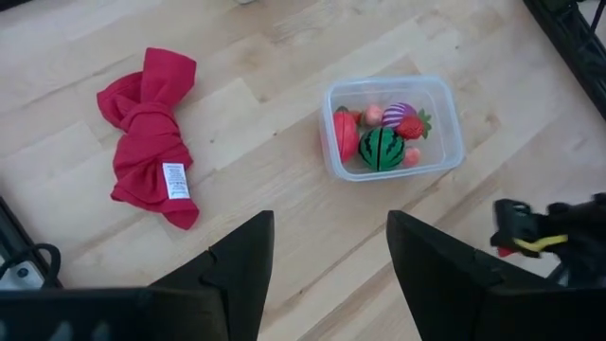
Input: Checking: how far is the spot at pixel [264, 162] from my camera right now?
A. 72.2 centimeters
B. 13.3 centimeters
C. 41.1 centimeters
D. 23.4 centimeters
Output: C
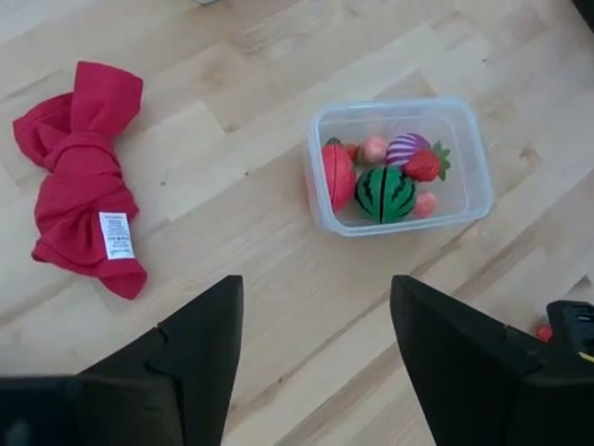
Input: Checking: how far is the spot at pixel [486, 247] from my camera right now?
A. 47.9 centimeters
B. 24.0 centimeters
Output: A
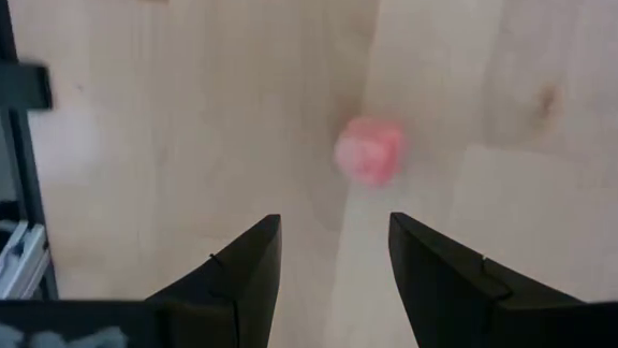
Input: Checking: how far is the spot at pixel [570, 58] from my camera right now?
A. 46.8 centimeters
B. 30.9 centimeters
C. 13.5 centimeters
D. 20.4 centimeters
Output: C
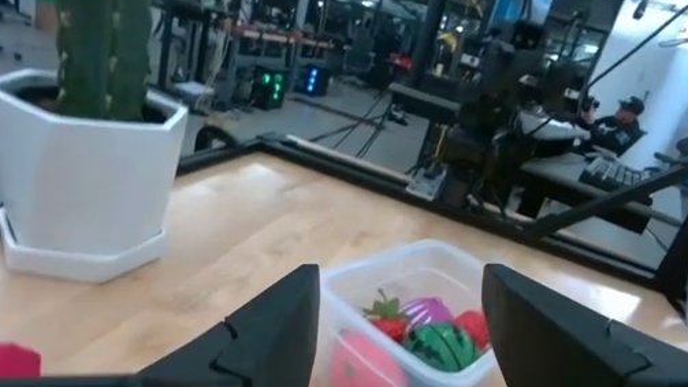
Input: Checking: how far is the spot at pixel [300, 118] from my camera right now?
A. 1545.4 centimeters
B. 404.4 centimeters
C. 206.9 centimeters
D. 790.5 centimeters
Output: B
